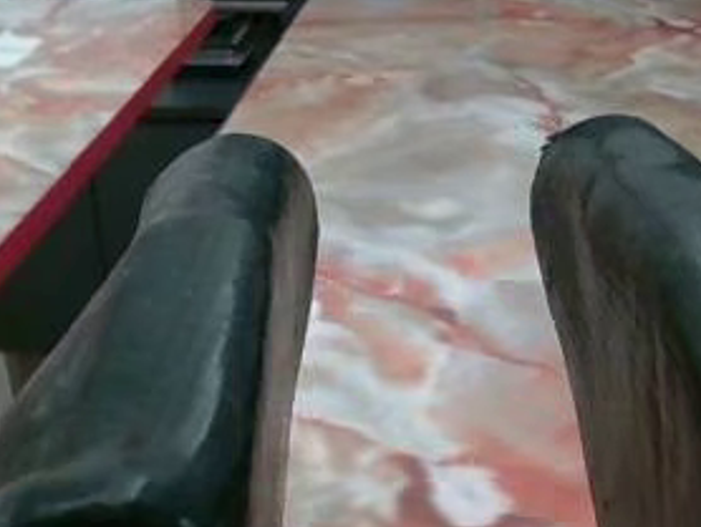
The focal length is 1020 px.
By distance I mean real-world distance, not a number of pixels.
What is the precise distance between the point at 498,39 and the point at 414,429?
1.709 ft

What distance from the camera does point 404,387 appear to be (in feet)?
1.164

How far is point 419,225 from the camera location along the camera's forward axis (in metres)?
0.475

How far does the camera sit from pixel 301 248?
0.094 m

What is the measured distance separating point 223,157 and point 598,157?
1.34 inches

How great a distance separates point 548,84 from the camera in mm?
679

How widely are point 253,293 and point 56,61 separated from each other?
762 millimetres

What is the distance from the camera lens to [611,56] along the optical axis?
745mm

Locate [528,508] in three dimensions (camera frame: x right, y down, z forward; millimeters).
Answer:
(52, 72, 297)

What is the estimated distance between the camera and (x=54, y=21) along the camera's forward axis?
2.968ft

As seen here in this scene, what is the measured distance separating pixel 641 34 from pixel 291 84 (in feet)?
1.006

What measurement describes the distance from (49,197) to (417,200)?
0.658 feet

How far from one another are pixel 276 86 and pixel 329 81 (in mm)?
37

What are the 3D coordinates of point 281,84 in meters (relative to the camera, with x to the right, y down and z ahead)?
(-0.047, -0.119, 0.680)

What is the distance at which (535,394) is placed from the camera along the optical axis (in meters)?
0.349

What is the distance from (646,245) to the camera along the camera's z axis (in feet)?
0.248

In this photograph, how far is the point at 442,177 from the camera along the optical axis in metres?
0.527

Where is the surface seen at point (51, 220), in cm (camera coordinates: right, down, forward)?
(-16.1, -2.3, 55.1)
